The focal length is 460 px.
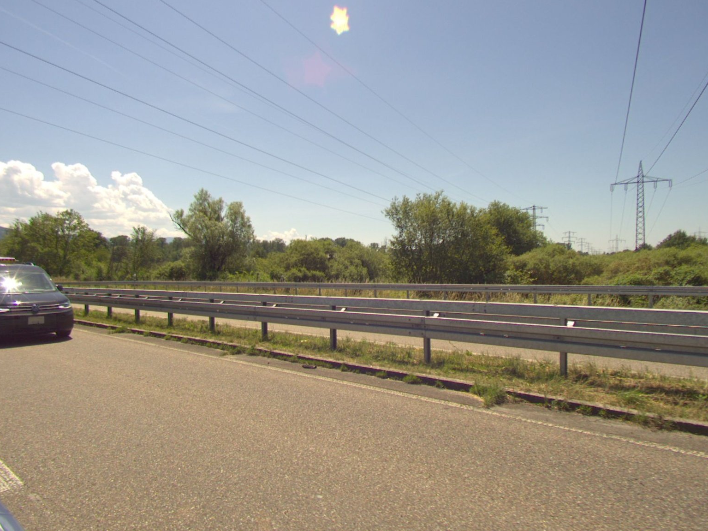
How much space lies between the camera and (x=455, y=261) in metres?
30.3

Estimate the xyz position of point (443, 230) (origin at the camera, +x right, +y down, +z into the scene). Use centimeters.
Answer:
(581, -221, 3013)

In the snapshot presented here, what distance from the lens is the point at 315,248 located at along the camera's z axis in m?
47.4

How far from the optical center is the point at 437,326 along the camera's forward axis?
6.66 m

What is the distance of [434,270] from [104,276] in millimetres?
51086

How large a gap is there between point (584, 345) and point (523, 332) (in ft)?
2.52

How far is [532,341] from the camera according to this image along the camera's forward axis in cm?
574

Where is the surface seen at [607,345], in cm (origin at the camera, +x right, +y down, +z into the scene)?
(286, 88, 525)

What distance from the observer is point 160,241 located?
68251 millimetres

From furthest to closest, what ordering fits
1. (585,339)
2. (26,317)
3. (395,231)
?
(395,231)
(26,317)
(585,339)

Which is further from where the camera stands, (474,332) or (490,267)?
(490,267)

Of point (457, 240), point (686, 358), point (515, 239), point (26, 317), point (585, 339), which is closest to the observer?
point (686, 358)

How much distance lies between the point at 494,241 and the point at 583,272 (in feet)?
22.0

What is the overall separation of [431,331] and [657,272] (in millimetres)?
24946

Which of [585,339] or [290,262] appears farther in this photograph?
[290,262]

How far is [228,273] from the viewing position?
52897 mm

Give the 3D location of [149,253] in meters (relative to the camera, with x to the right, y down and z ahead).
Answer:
(-27.77, -1.55, 62.03)

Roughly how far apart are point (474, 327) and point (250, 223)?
48.9 metres

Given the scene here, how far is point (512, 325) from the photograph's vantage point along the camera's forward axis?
5.90 meters

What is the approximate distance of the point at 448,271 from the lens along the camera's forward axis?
30.0m

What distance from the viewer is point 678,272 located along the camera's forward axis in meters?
25.4

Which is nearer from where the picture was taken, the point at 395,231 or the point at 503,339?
the point at 503,339

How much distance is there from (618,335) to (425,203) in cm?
2989
